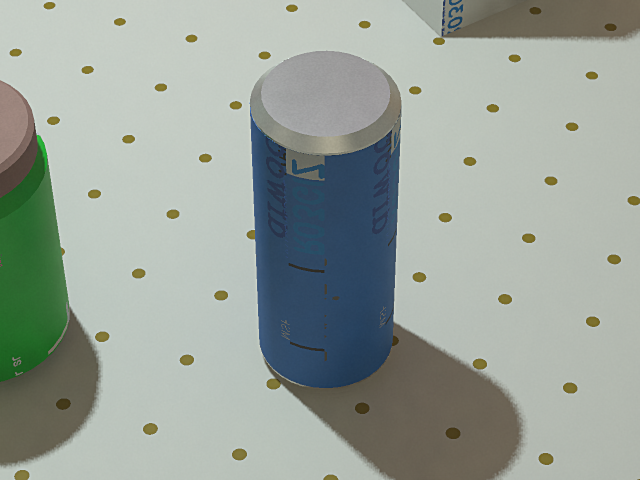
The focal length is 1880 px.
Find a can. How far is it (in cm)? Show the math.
Position in the image: (325, 216)
Edges: (254, 220), (396, 220)
Size in pixels = 396 − 254 = 142 px
Actual size ≈ 5.2 cm
Depth = focal length × actual size / size in pixels = 1880 × 5.2 / 142 = 68.8 cm
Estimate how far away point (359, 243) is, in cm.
67.5
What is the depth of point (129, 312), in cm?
76.3
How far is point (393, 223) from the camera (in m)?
0.69
